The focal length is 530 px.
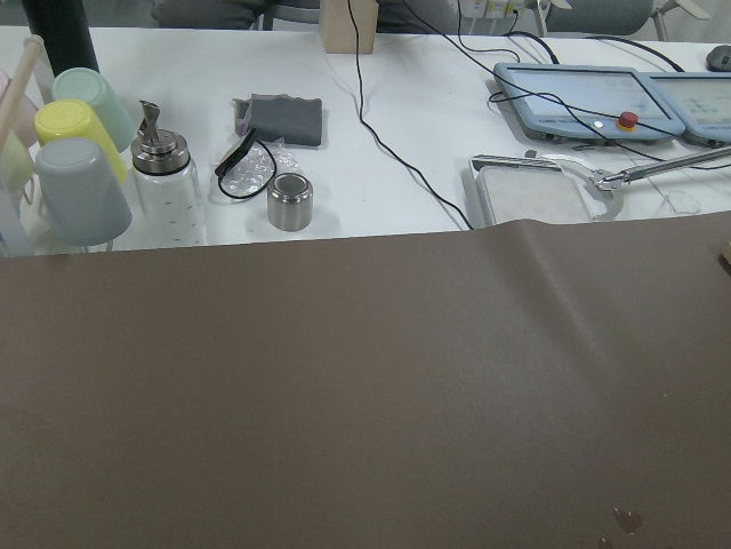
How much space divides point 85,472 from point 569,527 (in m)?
0.34

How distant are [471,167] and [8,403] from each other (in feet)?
2.05

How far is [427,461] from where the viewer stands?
0.39 metres

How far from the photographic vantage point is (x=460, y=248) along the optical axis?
0.55 metres

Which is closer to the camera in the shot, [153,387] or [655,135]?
[153,387]

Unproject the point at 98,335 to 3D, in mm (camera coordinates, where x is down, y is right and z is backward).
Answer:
(47, -215, -428)

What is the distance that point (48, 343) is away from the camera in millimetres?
418

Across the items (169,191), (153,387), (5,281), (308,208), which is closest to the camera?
(153,387)

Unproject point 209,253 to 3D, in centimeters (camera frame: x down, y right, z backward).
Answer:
(-2.3, -14.7, -49.9)

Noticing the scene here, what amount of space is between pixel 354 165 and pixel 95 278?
42.5cm

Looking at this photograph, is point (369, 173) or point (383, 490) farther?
point (369, 173)

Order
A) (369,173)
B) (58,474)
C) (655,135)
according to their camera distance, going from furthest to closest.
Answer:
(655,135), (369,173), (58,474)

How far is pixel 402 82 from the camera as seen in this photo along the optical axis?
0.97m

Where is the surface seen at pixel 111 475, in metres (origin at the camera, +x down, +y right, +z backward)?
(0.134, -0.173, -0.359)

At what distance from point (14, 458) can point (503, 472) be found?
343mm

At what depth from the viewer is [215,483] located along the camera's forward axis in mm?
364

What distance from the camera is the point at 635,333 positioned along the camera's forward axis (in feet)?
1.64

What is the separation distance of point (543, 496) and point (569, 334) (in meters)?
0.16

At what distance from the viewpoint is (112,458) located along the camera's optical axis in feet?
1.20

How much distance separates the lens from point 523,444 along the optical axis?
411mm

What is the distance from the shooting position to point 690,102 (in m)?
0.99

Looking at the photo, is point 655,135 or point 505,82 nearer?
point 655,135

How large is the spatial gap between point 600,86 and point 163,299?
0.88 m
